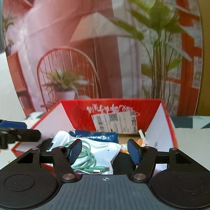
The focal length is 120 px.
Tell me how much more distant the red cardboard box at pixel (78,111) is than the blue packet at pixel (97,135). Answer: 0.080 m
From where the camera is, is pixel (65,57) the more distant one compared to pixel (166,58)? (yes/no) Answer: yes
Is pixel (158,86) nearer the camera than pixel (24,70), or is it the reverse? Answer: pixel (158,86)
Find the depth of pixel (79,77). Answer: 0.588 m
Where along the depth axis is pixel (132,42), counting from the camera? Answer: 0.447 m
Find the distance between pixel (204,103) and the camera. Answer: 0.438 m
